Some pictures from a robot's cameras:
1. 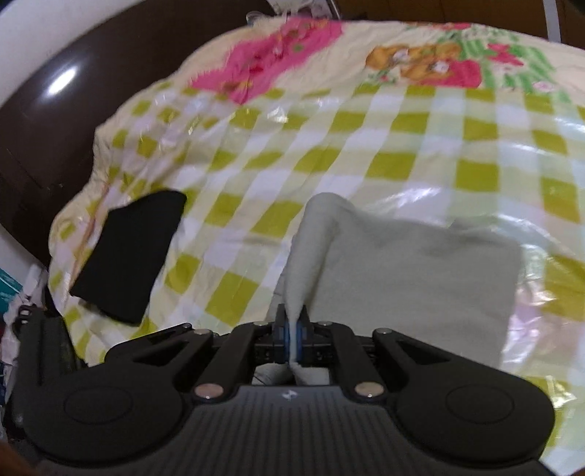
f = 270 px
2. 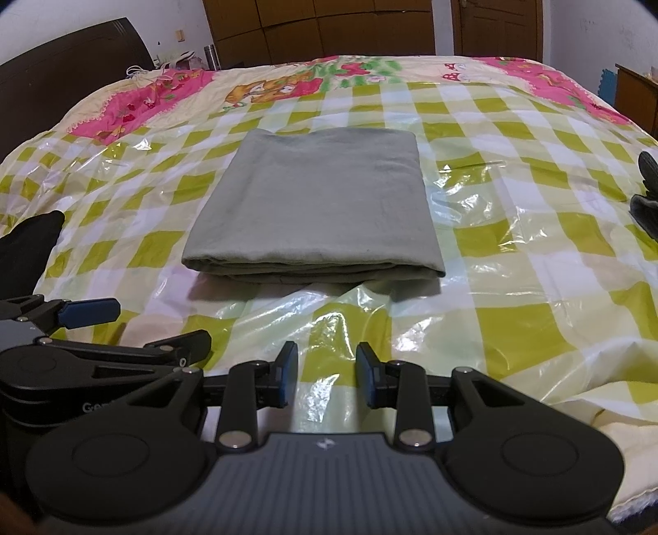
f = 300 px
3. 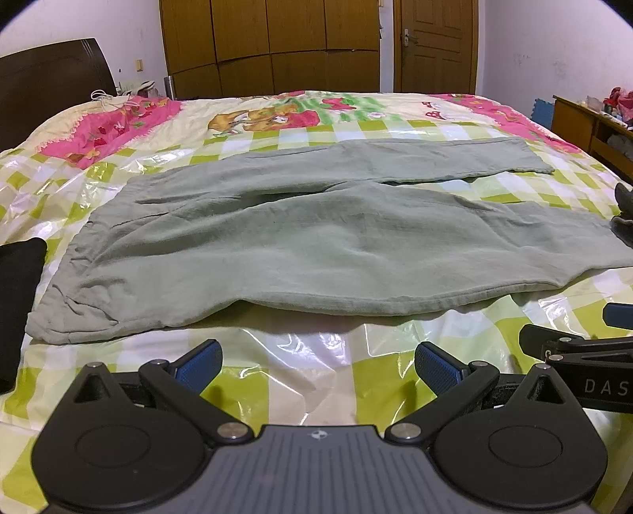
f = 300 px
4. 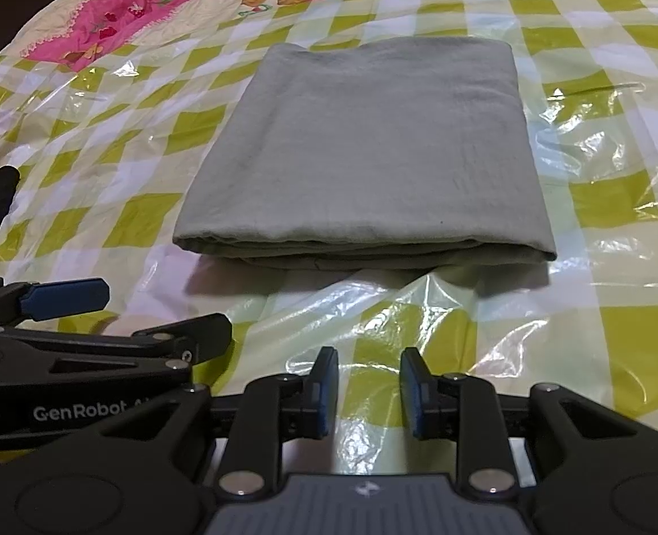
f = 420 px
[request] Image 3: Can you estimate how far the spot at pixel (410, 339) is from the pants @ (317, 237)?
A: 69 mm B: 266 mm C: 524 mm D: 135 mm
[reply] D: 135 mm
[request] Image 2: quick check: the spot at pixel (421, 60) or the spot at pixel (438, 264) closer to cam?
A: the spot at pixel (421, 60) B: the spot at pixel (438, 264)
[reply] B: the spot at pixel (438, 264)
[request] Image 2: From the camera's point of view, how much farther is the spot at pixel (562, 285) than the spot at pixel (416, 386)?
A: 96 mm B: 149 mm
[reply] A: 96 mm
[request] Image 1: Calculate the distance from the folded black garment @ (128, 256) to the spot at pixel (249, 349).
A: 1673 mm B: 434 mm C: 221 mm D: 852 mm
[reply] B: 434 mm
